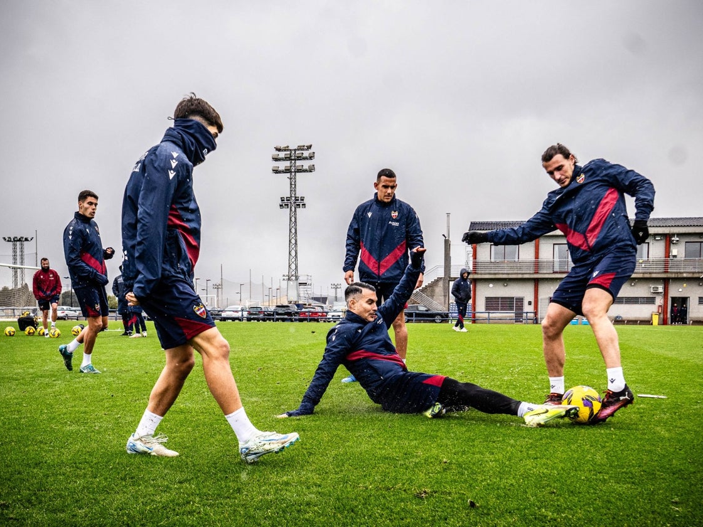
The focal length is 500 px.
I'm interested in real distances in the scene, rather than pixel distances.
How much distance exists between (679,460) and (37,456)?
383 centimetres

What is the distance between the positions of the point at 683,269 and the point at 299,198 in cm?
3194

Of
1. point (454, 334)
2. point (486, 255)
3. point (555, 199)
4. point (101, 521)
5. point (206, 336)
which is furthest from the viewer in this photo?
point (486, 255)

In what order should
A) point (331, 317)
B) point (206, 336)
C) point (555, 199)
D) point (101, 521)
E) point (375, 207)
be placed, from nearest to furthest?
point (101, 521)
point (206, 336)
point (555, 199)
point (375, 207)
point (331, 317)

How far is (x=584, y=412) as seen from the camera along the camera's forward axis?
3676mm

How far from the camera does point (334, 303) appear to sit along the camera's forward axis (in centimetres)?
4332

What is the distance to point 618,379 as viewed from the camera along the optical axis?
382 centimetres

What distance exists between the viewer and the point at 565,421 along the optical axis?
3861mm

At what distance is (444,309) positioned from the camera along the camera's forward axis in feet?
154

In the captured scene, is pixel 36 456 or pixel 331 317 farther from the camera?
pixel 331 317

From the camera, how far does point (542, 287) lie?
41.7 meters

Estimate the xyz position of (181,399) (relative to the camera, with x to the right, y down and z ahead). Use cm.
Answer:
(-167, 133, 490)

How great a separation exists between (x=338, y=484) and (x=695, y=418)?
3017 mm

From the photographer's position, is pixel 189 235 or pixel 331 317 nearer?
pixel 189 235

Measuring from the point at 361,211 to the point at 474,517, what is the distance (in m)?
4.77

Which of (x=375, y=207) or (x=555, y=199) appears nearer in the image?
(x=555, y=199)

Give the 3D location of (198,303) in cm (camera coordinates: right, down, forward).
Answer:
(-94, 25, 307)

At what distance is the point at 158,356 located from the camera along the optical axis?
8.82 meters

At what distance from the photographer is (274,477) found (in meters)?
2.72

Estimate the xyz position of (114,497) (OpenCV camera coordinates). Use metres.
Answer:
(-1.18, 1.16, 2.49)

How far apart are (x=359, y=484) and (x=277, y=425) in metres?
1.41

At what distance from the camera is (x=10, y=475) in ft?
9.13

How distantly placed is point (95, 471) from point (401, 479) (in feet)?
5.70
